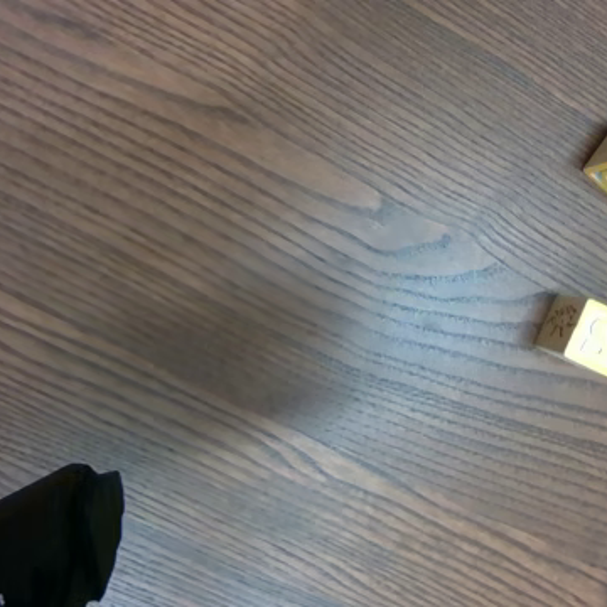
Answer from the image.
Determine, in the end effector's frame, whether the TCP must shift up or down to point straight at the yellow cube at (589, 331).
Move the gripper down.
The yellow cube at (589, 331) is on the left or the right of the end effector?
Looks like right.
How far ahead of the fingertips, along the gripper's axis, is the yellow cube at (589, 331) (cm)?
15.8 cm.
